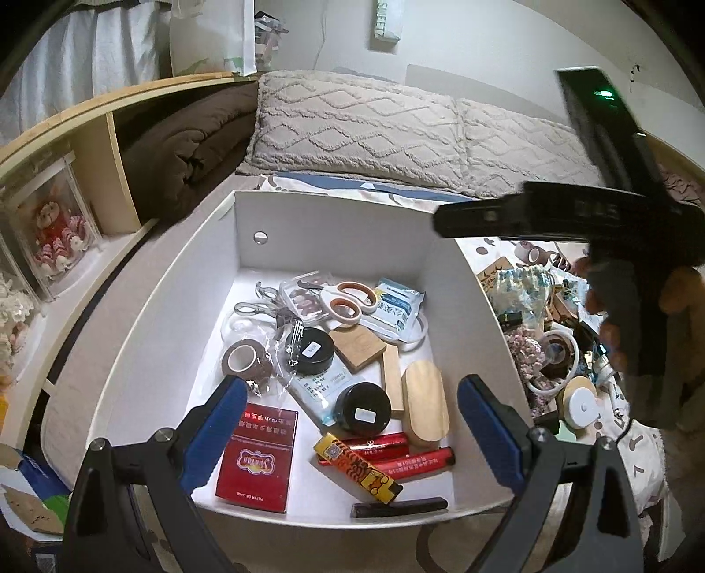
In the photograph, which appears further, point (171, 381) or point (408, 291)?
point (408, 291)

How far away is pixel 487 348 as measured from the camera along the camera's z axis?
18.0cm

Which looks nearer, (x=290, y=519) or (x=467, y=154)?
(x=290, y=519)

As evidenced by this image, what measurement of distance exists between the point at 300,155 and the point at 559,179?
84.0 centimetres

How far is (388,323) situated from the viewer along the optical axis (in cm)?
28.0

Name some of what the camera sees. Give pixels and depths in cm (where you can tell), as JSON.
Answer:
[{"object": "red cigarette pack", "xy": [257, 463], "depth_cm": 15.9}, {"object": "brown blanket", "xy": [185, 150], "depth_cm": 35.5}, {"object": "wooden shelf", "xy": [66, 146]}, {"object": "white box", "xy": [189, 282], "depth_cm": 19.8}]

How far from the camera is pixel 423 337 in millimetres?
292

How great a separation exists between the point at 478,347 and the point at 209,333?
250 millimetres

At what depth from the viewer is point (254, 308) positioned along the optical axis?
0.272 meters

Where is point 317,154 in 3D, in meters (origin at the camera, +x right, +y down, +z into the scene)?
(-0.078, -0.370, 0.608)

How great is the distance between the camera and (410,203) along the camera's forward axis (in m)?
0.508

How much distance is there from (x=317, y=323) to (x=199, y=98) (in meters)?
0.642

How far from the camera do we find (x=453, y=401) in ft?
0.714

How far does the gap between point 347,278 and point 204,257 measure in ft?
0.585

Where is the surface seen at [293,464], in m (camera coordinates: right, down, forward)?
(-0.044, 0.128, 0.181)

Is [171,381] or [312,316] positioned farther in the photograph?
[312,316]

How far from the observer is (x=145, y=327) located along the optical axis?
5.33 inches

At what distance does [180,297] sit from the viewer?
0.185 meters
